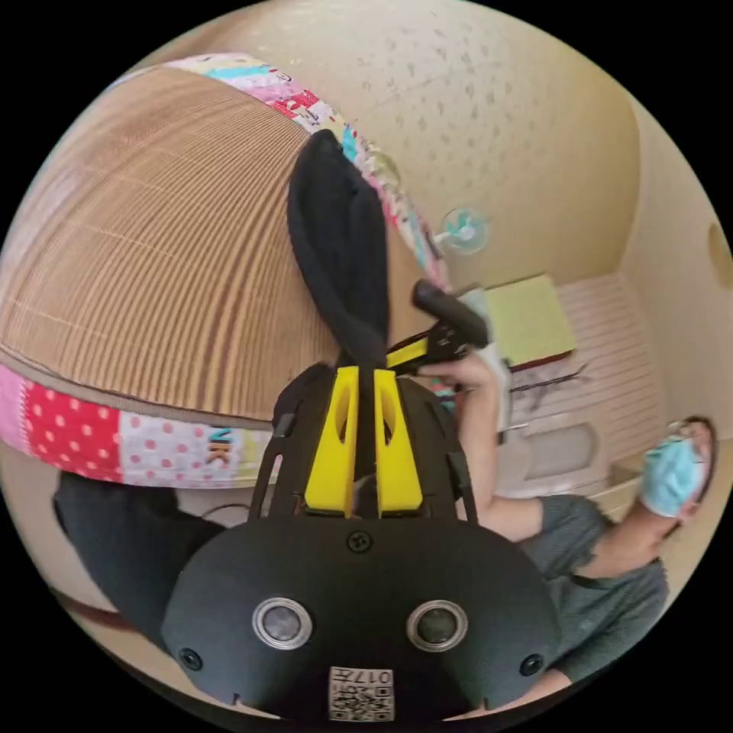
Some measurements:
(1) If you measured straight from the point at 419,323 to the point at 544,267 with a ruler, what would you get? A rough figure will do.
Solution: Just about 224 centimeters.
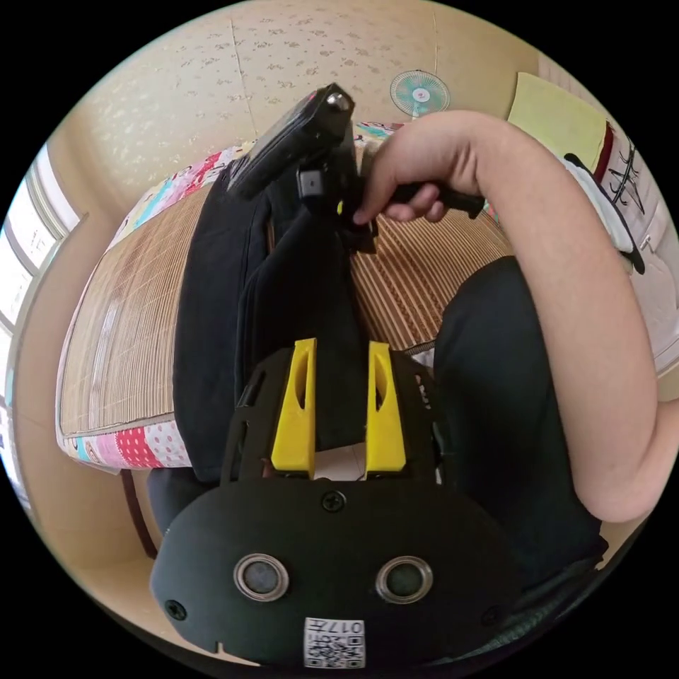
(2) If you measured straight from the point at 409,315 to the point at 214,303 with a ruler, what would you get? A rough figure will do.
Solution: Just about 29 centimeters.
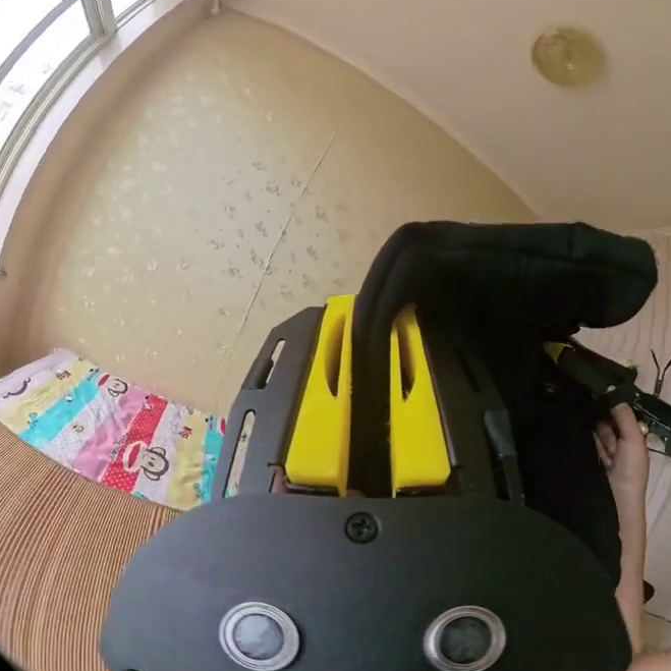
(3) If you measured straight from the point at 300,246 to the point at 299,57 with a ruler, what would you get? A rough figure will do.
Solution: Just about 134 centimeters.
